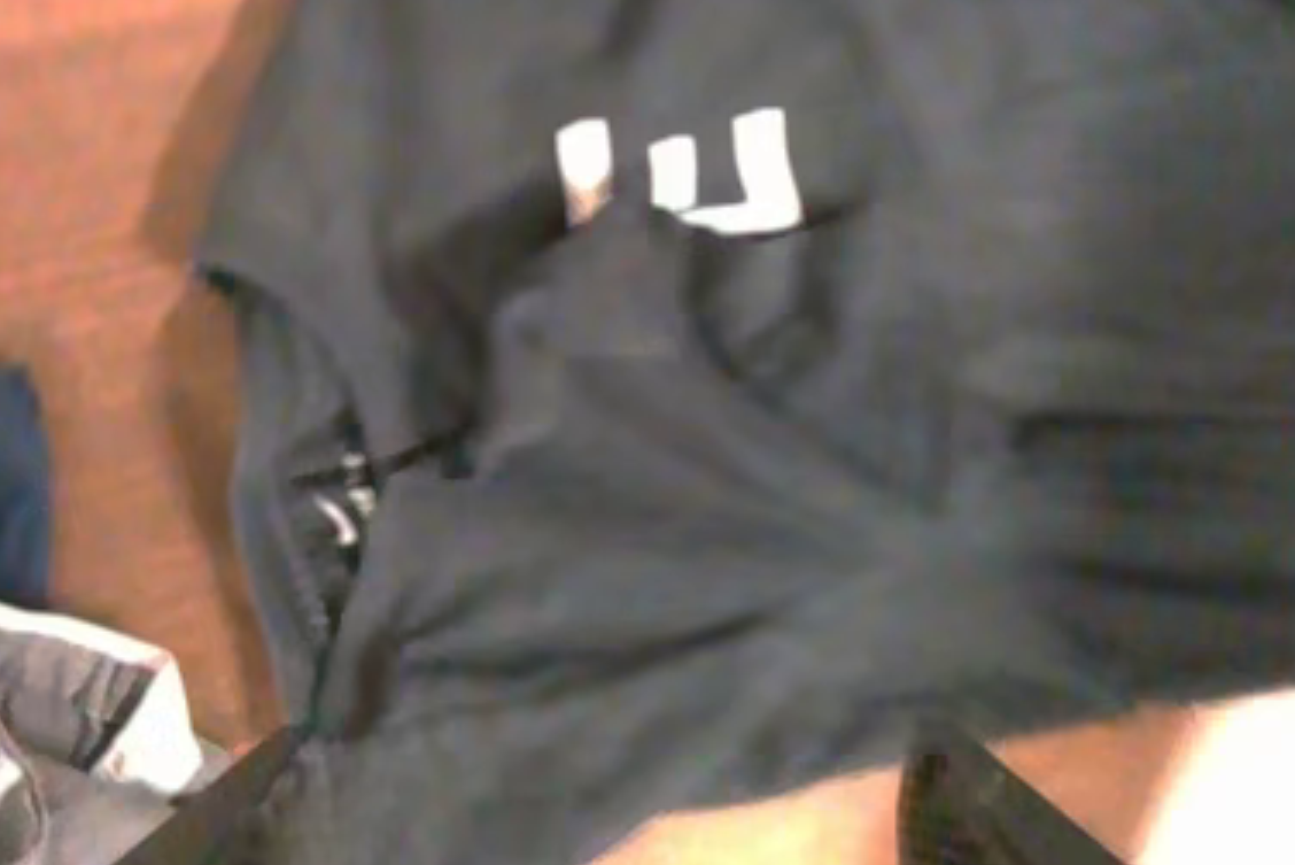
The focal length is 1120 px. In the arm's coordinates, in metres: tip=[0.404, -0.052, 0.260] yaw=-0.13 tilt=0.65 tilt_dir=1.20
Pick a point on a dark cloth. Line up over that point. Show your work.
Dark cloth: at (1189, 401)
Where the gripper would land: (467, 629)
Error right in the image ≈ 0.266 m
Error up in the image ≈ 0.083 m
Image right, in the arm's axes = (cos(yaw), sin(yaw)) = (cos(-0.13), sin(-0.13)) = (0.992, -0.130)
Image up, in the arm's axes = (-sin(yaw), cos(yaw)) = (0.130, 0.992)
Move = error right × image right + error up × image up = 0.266 × (0.992, -0.130) + 0.083 × (0.130, 0.992) = (0.275, 0.048) m
Target = tip + move = (0.404, -0.052) + (0.275, 0.048) = (0.679, -0.004) m
Length of the move = √(0.275² + 0.048²) = 0.279 m
Already lined up (within 0.02 m)? 0.279 ≥ 0.02, so no
